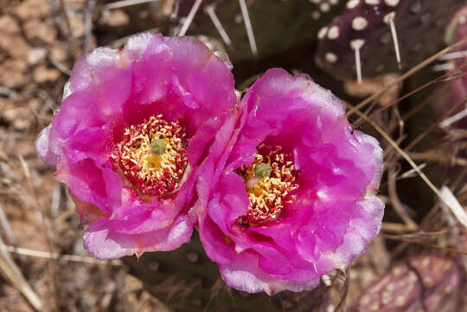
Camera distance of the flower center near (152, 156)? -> Somewhere near 25.5cm.
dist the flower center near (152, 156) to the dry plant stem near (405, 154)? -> Around 10.5cm.
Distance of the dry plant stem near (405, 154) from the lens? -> 29.9cm from the camera.
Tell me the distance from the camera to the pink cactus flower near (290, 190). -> Its depth is about 25.3cm.
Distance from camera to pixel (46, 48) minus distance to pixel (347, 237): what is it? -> Roughly 18.0cm.
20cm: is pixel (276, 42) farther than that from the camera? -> Yes.
